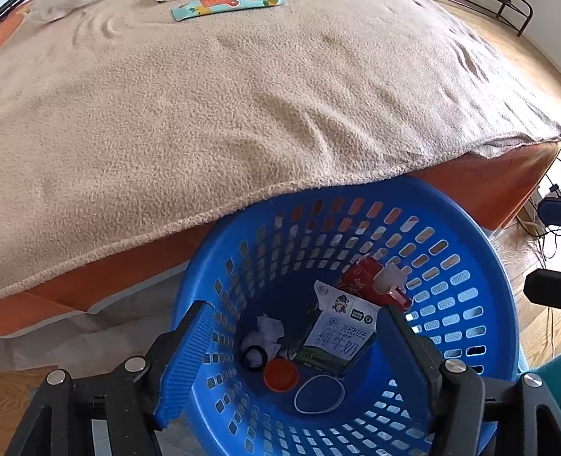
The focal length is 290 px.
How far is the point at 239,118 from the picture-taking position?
0.144 m

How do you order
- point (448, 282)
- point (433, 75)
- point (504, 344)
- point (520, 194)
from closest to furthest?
point (504, 344) < point (433, 75) < point (448, 282) < point (520, 194)

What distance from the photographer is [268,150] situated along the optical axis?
133 millimetres

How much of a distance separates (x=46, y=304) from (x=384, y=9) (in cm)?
46.3

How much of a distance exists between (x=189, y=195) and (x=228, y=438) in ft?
0.459

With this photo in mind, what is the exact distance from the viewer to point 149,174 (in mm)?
122

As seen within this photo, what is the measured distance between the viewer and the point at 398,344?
0.090m

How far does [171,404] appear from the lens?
2.71 inches

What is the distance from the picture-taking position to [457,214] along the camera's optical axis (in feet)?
0.665

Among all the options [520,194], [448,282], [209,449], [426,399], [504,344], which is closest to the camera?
[426,399]

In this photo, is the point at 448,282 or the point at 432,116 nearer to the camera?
the point at 432,116

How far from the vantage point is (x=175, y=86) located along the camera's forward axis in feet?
0.492

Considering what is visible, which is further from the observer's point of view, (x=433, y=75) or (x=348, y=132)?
(x=433, y=75)

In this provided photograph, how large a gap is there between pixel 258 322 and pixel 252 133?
0.278 m

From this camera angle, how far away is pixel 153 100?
144 millimetres

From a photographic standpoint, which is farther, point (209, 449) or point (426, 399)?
point (209, 449)

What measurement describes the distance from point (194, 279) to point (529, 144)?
31.8 cm

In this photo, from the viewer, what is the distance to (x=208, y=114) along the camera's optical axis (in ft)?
0.469

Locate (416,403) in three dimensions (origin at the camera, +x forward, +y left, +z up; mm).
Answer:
(67, -39, -52)

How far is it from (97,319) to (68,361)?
0.298 ft

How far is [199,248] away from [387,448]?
0.754 ft

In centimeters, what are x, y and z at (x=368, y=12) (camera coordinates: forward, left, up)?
(23.4, -8.9, 22.7)

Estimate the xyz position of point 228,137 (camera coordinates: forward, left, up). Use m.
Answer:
(0.137, 0.026, 0.044)
